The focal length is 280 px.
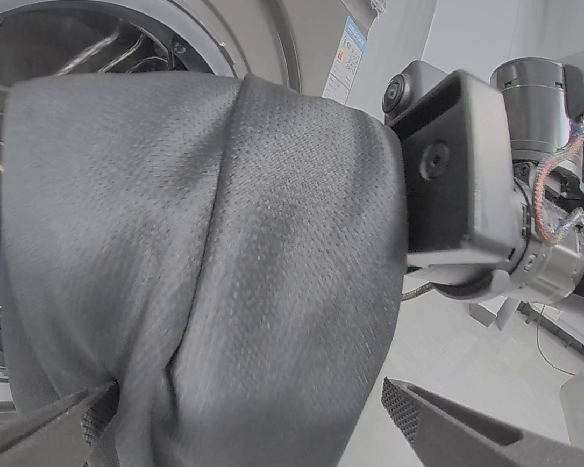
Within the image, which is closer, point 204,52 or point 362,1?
point 204,52

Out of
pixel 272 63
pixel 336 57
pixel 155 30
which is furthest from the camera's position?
pixel 336 57

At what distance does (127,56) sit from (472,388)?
140.9 centimetres

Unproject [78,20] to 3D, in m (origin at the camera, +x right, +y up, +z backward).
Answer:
(-0.291, 0.319, -0.269)

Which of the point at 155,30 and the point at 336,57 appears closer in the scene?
the point at 155,30

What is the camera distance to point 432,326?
1233mm

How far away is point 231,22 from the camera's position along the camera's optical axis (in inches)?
7.31

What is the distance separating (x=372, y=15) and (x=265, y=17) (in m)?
0.183

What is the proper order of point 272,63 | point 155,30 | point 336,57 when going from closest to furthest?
point 155,30 → point 272,63 → point 336,57

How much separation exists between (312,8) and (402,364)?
1.009 meters

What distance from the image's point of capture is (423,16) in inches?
70.13

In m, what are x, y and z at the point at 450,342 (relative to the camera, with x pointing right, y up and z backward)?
(0.741, -0.482, -1.160)

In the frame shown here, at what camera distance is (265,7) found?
199 mm

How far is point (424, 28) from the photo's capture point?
6.157 ft

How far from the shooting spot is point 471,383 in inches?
36.40

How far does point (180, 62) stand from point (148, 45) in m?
0.268

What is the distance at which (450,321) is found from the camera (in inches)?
53.20

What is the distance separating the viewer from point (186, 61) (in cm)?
19.4

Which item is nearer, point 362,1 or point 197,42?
point 197,42

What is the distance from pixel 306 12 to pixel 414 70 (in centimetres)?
17.5

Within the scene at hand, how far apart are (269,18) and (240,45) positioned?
40 mm

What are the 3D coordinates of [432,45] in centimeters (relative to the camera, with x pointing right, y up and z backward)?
(121.7, 154.6, -198.8)

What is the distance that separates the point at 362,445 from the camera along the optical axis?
51.3cm
